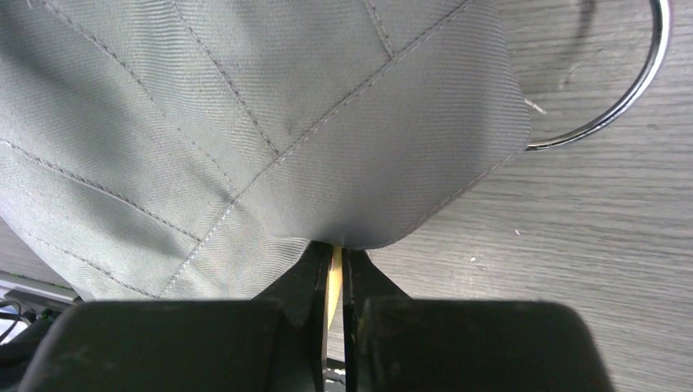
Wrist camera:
the point at (346, 75) distance from lens ... 114 millimetres
camera range to the skirt at (245, 122) ... 128 millimetres
distance from the skirt at (245, 122) to the point at (470, 168) ... 81 millimetres
depth to the point at (169, 65) ... 125 millimetres
